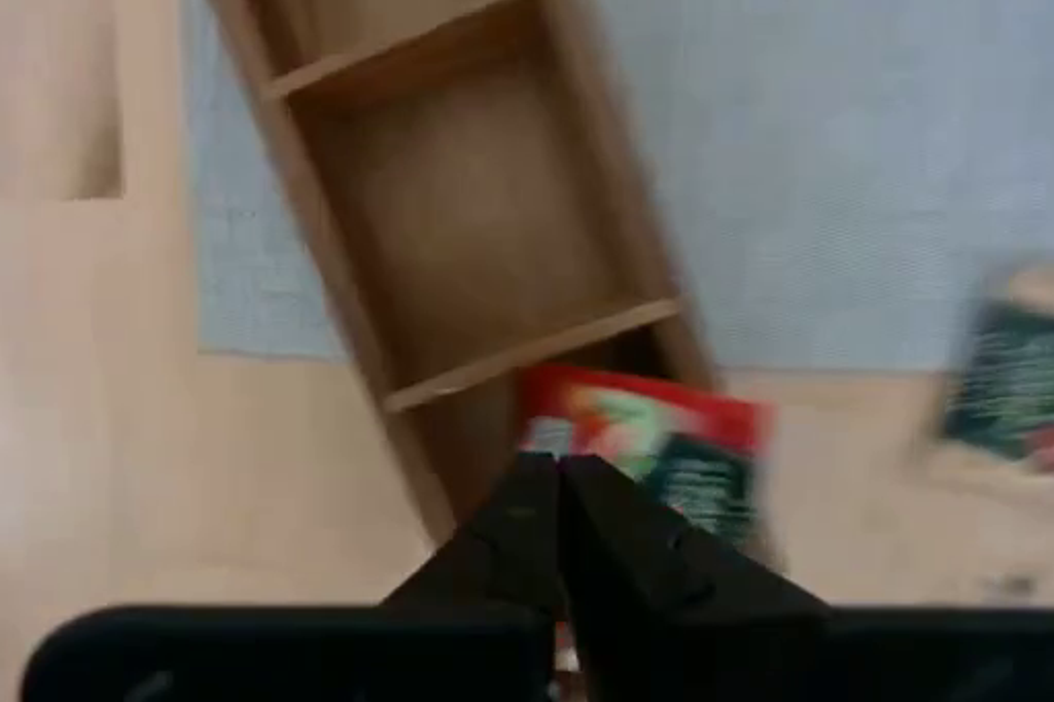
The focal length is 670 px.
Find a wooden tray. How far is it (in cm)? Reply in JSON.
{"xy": [443, 239], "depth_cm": 19.9}
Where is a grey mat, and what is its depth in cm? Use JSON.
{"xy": [816, 147], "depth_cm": 18.7}
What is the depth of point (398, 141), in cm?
19.6
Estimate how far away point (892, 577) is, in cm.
20.3
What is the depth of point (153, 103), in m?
0.20
